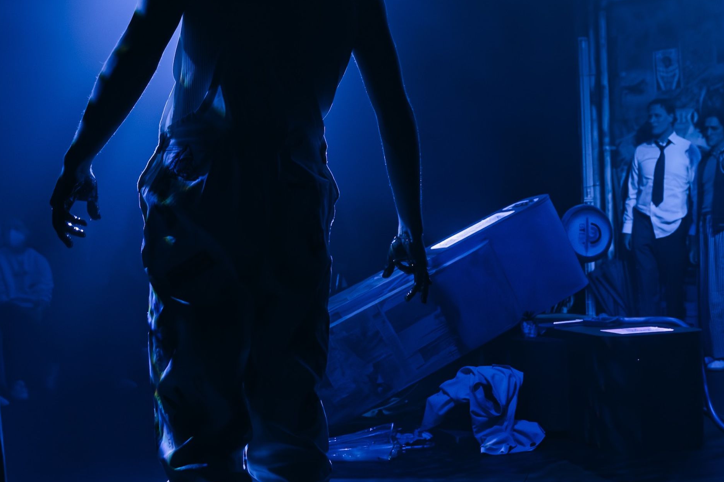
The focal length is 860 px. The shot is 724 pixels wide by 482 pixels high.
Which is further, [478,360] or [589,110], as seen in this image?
[589,110]

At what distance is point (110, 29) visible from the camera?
23.9ft

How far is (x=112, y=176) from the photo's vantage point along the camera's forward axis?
7618mm

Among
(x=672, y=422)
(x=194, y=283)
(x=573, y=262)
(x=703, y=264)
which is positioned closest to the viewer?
(x=194, y=283)

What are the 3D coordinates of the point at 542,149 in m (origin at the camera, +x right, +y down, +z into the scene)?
(1.65, -0.84, 7.77)

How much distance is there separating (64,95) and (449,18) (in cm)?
332

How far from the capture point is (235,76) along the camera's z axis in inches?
60.7

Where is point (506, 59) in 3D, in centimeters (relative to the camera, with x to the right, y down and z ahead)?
(133, -167, 788)

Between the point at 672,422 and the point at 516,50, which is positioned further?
the point at 516,50

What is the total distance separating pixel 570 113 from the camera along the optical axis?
7761mm

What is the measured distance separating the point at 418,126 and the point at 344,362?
410 centimetres

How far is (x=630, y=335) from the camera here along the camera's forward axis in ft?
12.3

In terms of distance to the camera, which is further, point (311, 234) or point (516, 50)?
point (516, 50)

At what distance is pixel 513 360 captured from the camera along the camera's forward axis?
15.4 ft

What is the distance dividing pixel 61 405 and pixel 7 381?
42 centimetres

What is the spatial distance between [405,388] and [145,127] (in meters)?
4.16

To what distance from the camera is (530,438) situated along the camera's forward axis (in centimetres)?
411

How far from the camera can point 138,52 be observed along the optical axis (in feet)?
4.95

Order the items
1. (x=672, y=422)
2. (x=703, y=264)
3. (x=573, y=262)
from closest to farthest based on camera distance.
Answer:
1. (x=672, y=422)
2. (x=573, y=262)
3. (x=703, y=264)

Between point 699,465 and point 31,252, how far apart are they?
5028 mm

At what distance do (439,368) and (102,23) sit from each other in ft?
14.5

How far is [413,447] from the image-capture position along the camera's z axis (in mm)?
4228

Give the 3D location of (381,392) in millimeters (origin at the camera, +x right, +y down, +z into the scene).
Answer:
(102, 768, 4327)
